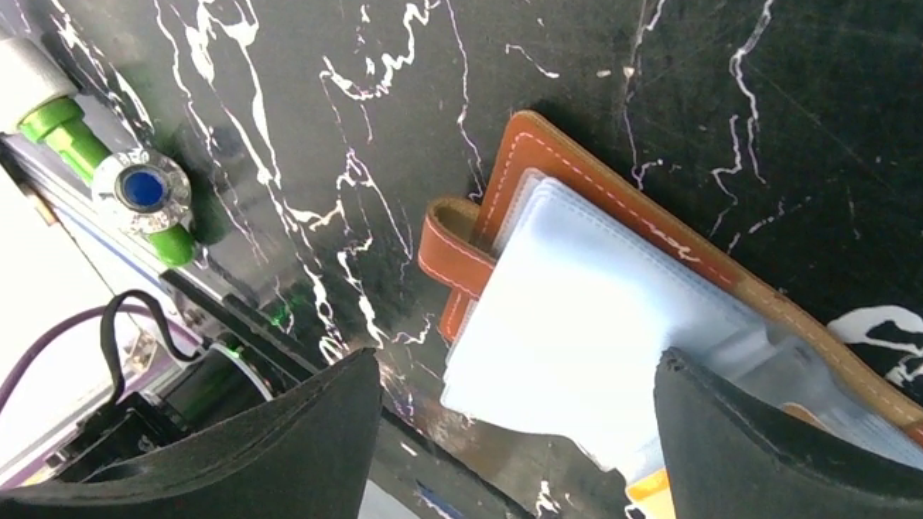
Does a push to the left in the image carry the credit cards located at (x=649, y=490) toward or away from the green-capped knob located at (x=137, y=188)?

Toward

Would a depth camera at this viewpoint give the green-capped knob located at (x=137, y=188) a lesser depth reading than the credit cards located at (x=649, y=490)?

No

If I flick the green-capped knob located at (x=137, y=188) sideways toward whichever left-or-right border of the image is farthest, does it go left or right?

Right

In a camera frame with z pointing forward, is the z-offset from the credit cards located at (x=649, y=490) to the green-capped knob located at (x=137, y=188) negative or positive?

Positive

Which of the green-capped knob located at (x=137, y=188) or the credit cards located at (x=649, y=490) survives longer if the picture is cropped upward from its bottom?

The green-capped knob

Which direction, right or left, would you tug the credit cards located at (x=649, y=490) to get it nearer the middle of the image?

Left

